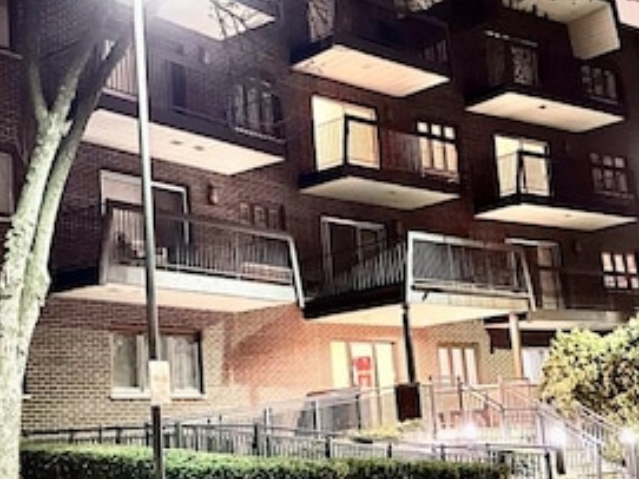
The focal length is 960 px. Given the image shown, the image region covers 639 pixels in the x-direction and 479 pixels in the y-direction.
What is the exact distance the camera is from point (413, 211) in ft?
89.0

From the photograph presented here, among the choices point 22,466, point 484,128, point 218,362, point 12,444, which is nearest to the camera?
point 12,444

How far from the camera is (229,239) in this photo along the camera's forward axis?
68.1ft

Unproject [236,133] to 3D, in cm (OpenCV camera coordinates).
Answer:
(-179, -227, 2071)

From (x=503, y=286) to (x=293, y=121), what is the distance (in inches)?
264

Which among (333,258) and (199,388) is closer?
(199,388)

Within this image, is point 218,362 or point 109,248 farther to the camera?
point 218,362

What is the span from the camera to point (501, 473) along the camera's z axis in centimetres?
1684

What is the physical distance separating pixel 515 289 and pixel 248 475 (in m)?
13.7

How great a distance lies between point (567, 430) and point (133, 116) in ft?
35.6

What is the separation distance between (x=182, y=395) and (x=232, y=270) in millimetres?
2892

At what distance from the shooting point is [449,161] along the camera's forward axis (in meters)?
28.5

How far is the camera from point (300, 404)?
21583 mm

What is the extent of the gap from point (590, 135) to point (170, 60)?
57.1 feet

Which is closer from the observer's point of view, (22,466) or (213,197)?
(22,466)

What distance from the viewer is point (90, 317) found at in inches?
726

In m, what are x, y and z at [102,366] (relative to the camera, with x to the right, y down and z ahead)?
(-4.27, 2.51, 18.54)

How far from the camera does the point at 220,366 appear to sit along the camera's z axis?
2107cm

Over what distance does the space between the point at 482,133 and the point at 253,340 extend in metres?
11.3

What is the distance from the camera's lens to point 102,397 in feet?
60.4

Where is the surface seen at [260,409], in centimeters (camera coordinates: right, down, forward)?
(-131, 376, 2119)

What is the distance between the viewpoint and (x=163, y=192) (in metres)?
21.0

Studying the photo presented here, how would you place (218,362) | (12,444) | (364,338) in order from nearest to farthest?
1. (12,444)
2. (218,362)
3. (364,338)
